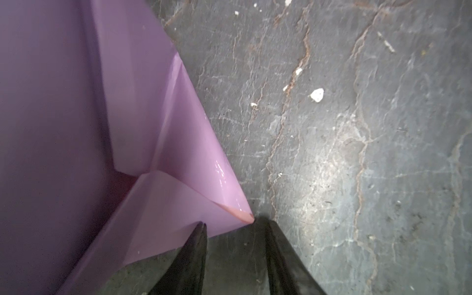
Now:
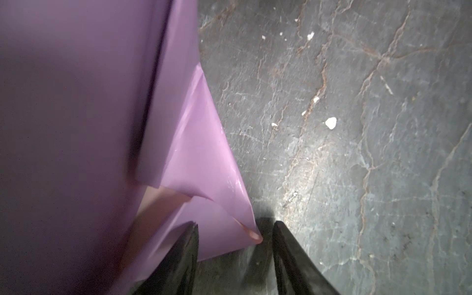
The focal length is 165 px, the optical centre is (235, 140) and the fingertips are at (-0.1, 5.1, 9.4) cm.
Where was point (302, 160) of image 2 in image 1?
[285, 139]
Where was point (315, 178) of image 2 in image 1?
[302, 156]
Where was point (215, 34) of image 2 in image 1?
[187, 19]
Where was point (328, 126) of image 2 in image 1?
[313, 99]
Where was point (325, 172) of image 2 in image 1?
[313, 149]
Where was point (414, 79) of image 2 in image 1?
[425, 28]
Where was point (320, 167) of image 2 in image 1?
[307, 144]
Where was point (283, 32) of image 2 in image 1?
[257, 3]
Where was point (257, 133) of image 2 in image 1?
[236, 115]
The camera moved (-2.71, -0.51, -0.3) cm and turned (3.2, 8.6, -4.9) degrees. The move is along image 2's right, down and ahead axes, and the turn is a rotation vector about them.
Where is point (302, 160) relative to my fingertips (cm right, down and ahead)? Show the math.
Same point in image 1: (285, 139)
Lens distortion: small
Without the rotation = (285, 139) rotated by (-3.2, -8.6, 4.9) degrees = (259, 151)
Disparity in x = 259 - 302 = -43 px
Pixels from centre = 259 - 235 = 24 px
Depth = (focal length * move right - pixels from centre * move ahead) / disparity = (165 * (-2.71) - 24 * (-0.3)) / (-43) = (-447.15 - (-7.2)) / (-43) = -439.95 / (-43) = 10.2 cm
Right of the camera = (x - centre x) * depth / focal length = (302 - 235) * 10.2 / 165 = 4.1 cm
Down from the camera = (y - centre y) * depth / focal length = (160 - 140) * 10.2 / 165 = 1.2 cm
Offset = (right, down, depth) - fingertips = (4.1, 1.2, 10.2) - (-0.1, 5.1, 9.4) = (4.2, -3.9, 0.8) cm
Between the fingers? no
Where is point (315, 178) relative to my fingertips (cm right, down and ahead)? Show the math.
Same point in image 1: (302, 156)
Lens distortion: small
Without the rotation = (302, 156) rotated by (-3.2, -8.6, 4.9) degrees = (273, 169)
Disparity in x = 273 - 315 = -42 px
Pixels from centre = 273 - 235 = 38 px
Depth = (focal length * move right - pixels from centre * move ahead) / disparity = (165 * (-2.71) - 38 * (-0.3)) / (-42) = (-447.15 - (-11.4)) / (-42) = -435.75 / (-42) = 10.4 cm
Right of the camera ~ 5.0 cm
Down from the camera ~ 2.2 cm
Offset = (right, down, depth) - fingertips = (5.0, 2.2, 10.4) - (-0.1, 5.1, 9.4) = (5.1, -2.9, 1.0) cm
Between the fingers? no
